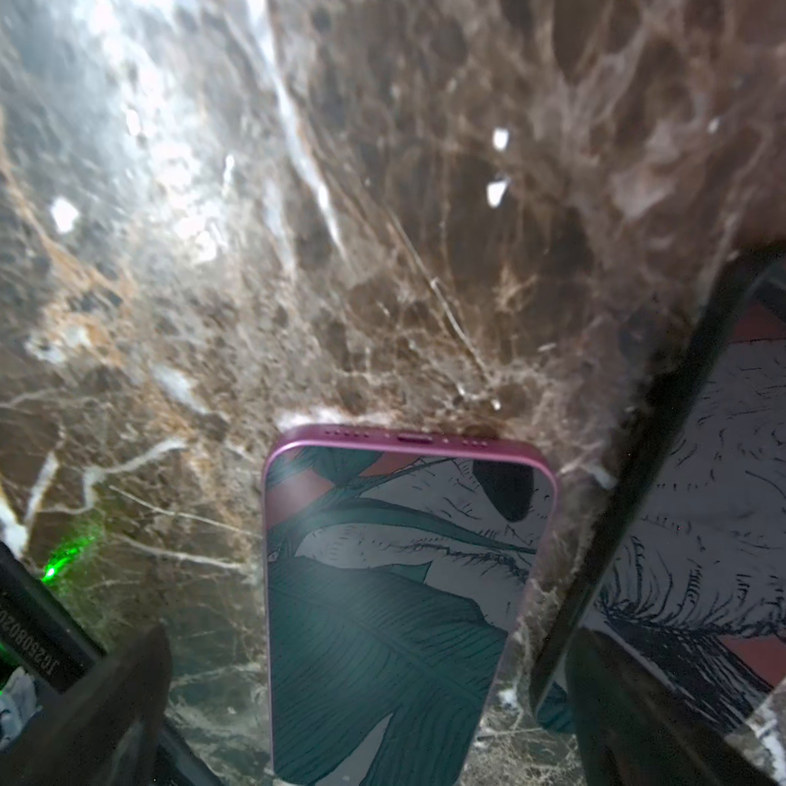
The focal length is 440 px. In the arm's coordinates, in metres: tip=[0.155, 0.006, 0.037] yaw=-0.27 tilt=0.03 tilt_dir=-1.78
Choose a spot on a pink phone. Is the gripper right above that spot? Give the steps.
Pink phone: pixel (404, 519)
Spot straight below the gripper: (364, 555)
Error right in the image: about 0.010 m
Error up in the image: about 0.012 m
Image right, in the arm's axes = (cos(yaw), sin(yaw)) = (cos(-0.27), sin(-0.27)) = (0.964, -0.267)
Image up, in the arm's axes = (-sin(yaw), cos(yaw)) = (0.267, 0.964)
Move = error right * image right + error up * image up = 0.010 * (0.964, -0.267) + 0.012 * (0.267, 0.964) = (0.013, 0.009) m
Target = tip + move = (0.155, 0.006) + (0.013, 0.009) = (0.168, 0.015) m
Distance to move = sqrt(0.013^2 + 0.009^2) = 0.016 m
Lined up (within 0.02 m)? 0.016 < 0.02, so yes
